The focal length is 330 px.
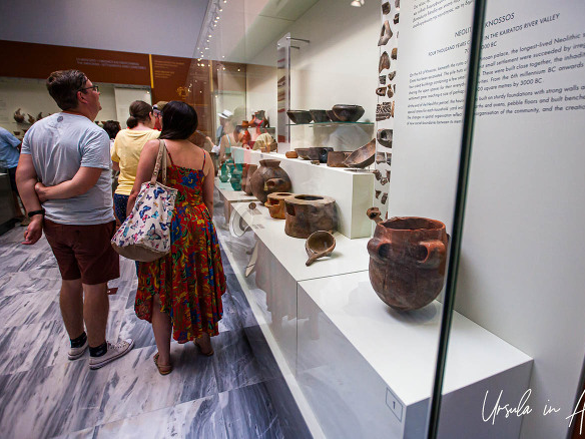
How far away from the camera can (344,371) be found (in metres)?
1.01

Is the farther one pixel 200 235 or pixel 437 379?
pixel 200 235

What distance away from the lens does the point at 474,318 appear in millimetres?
955

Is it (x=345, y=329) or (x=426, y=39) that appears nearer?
(x=426, y=39)

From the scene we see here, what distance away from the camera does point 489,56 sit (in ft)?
2.47

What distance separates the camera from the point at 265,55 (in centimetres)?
309

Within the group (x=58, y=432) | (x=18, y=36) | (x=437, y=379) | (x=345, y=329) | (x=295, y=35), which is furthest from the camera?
(x=18, y=36)

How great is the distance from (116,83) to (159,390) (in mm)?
3280

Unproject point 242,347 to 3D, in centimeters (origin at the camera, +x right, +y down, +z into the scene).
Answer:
(-30, 77, 201)

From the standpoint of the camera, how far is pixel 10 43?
3.71m

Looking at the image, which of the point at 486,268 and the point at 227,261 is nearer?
the point at 486,268

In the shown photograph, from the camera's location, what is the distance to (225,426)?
4.70 feet

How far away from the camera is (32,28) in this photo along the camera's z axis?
4185 millimetres

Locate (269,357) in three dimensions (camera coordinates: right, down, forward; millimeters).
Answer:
(-120, 723, 1754)

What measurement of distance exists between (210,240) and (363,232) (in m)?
0.86

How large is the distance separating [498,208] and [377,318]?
0.46 metres

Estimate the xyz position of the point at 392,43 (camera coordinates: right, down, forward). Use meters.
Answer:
(0.48, -0.85, 1.63)

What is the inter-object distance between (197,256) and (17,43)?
4047 millimetres

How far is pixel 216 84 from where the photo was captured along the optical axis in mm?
3780

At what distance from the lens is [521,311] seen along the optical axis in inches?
32.9

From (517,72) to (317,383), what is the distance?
1.13 metres

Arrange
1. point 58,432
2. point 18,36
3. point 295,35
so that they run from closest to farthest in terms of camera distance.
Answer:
point 58,432
point 295,35
point 18,36

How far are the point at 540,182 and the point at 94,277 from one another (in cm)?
187
